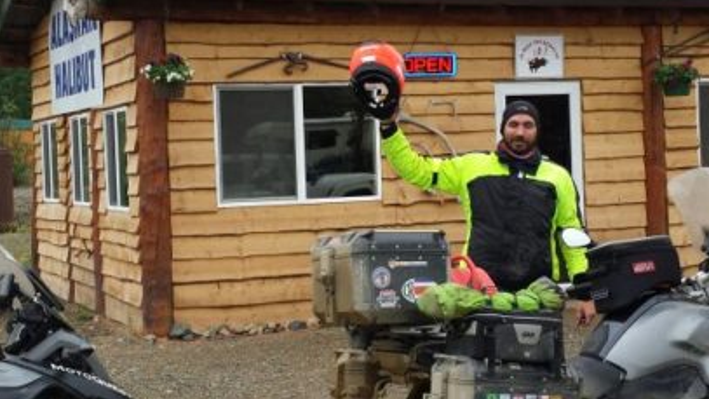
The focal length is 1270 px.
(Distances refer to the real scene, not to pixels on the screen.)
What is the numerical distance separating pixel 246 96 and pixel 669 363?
21.5ft

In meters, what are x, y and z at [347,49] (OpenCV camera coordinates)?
(-0.06, -1.30, 10.93)

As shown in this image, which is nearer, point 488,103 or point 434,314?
point 434,314

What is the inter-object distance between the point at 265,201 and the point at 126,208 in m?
1.31

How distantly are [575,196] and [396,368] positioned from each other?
58.4 inches

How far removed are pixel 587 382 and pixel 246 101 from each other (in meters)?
6.52

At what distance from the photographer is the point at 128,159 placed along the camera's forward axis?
35.4 ft

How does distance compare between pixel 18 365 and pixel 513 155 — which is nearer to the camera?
pixel 18 365

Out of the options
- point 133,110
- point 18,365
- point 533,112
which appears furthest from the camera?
point 133,110

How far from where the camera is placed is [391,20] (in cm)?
1106

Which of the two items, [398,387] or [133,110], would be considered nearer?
[398,387]

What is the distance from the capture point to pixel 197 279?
10.4m

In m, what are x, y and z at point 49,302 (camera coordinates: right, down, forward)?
(-0.93, 0.31, 3.83)

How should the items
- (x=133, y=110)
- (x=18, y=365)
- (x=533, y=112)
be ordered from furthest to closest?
1. (x=133, y=110)
2. (x=533, y=112)
3. (x=18, y=365)

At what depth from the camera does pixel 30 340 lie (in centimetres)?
386

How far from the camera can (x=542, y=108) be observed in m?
11.8

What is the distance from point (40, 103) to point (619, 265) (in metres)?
11.3

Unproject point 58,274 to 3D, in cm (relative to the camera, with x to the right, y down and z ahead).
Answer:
(-332, 84, 1416)

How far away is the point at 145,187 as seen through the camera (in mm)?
10243

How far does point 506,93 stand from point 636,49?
149 centimetres

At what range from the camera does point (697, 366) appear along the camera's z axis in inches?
185

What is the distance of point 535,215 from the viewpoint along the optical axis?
208 inches

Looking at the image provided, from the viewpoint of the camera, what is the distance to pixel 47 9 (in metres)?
13.8
